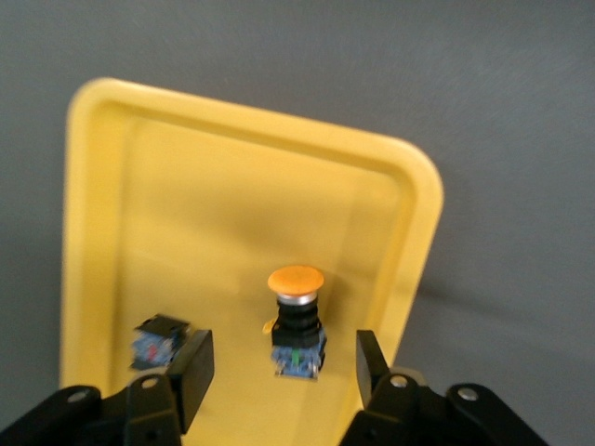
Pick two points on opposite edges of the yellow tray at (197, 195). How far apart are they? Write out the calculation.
Real span: about 26.5 cm
Edges: (64, 244), (407, 314)
Span in pixels = sqrt((407 - 64)^2 + (314 - 244)^2) = 350 px
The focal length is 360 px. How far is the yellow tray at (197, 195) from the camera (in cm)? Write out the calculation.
Distance from the camera = focal length * real span / span in pixels = 360 * 26.5 / 350 = 27.3 cm
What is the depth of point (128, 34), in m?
0.270
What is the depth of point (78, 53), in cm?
28.3
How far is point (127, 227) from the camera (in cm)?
30.1
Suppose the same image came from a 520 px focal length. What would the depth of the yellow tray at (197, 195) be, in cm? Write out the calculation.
Distance from the camera = focal length * real span / span in pixels = 520 * 26.5 / 350 = 39.4 cm
